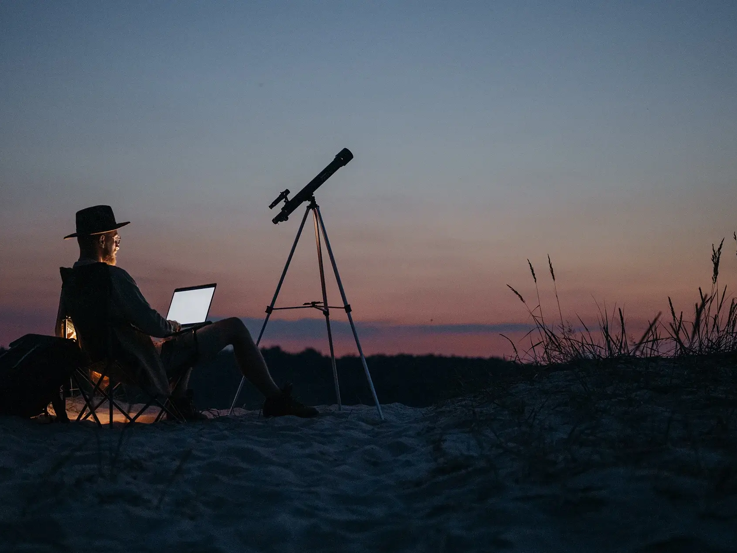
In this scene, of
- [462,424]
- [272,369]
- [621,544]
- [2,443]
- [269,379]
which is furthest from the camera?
[272,369]

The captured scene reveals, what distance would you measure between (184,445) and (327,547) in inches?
62.4

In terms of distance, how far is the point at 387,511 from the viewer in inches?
105

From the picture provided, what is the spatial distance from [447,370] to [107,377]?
2.84 m

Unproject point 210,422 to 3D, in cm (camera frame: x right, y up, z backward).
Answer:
(-110, -102, -455)

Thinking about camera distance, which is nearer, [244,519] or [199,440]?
[244,519]

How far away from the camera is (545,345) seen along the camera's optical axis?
16.9 feet

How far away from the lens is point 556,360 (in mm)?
5103

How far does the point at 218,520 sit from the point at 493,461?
3.99 ft

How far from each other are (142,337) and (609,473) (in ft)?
10.4

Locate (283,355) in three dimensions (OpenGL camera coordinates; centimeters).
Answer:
(-185, -171, -1418)

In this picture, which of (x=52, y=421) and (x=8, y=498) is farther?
(x=52, y=421)

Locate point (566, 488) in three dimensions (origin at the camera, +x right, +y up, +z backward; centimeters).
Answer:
(73, -78, -248)

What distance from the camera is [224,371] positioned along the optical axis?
45.2 feet

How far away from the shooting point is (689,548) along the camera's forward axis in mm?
2033

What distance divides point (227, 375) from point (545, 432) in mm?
10422

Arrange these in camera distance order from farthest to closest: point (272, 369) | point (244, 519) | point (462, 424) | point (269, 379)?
1. point (272, 369)
2. point (269, 379)
3. point (462, 424)
4. point (244, 519)

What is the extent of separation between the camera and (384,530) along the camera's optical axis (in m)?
2.45

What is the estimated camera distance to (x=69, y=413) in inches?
213

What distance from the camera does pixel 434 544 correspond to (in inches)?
89.7

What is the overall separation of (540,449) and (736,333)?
2650 millimetres

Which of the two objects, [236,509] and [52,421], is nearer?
[236,509]

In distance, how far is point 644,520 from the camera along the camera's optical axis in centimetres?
223
